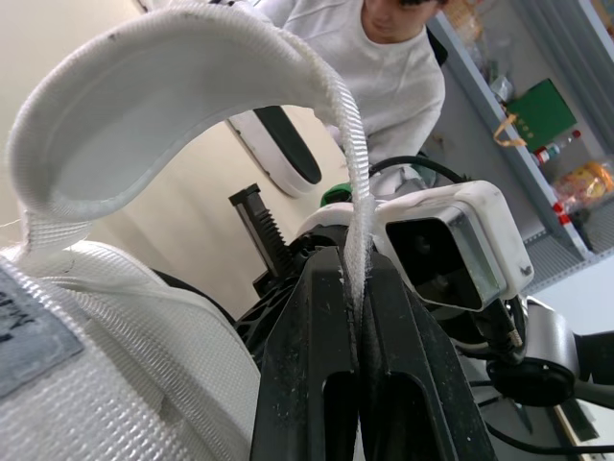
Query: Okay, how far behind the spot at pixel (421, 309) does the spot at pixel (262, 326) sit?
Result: 0.068 m
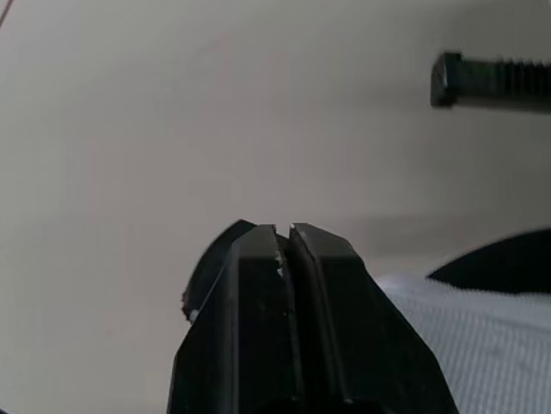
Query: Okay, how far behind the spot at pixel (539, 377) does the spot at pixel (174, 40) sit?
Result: 0.132 m
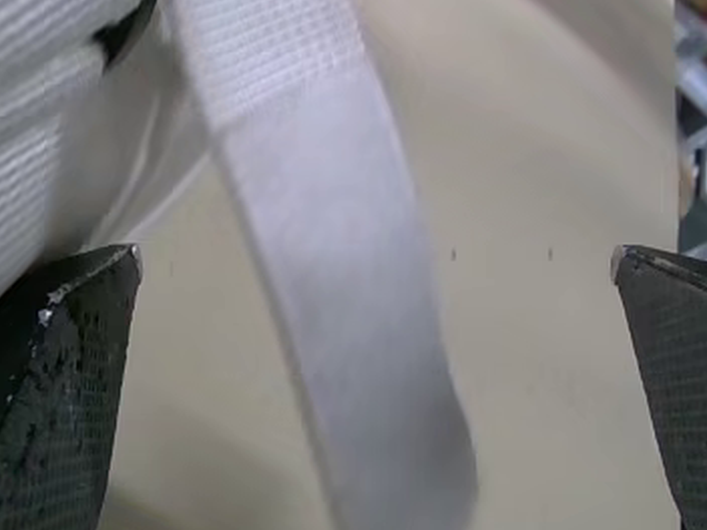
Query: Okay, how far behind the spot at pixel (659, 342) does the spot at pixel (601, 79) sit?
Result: 0.174 m
